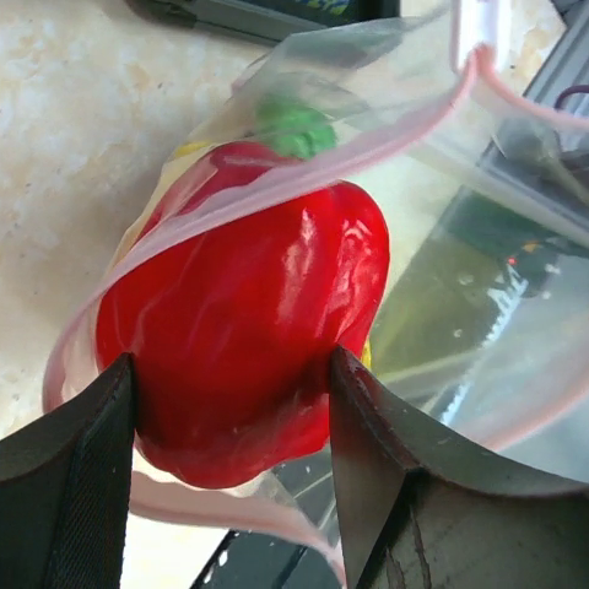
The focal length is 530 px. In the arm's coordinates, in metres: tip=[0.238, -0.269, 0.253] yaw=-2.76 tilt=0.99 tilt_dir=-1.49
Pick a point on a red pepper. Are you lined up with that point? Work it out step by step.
Red pepper: pixel (231, 313)
Spot straight below the gripper: (238, 363)
Error right in the picture ≈ -0.012 m
Error up in the picture ≈ 0.013 m
Picture right, in the arm's axes = (cos(yaw), sin(yaw)) = (cos(-2.76), sin(-2.76)) = (-0.928, -0.372)
Picture up, in the arm's axes = (-sin(yaw), cos(yaw)) = (0.372, -0.928)
Move = error right × picture right + error up × picture up = -0.012 × (-0.928, -0.372) + 0.013 × (0.372, -0.928) = (0.016, -0.008) m
New position = tip + move = (0.238, -0.269) + (0.016, -0.008) = (0.254, -0.277) m
Distance to move = √(0.016² + (-0.008)²) = 0.018 m
Lined up (within 0.02 m)? 0.018 < 0.02, so yes
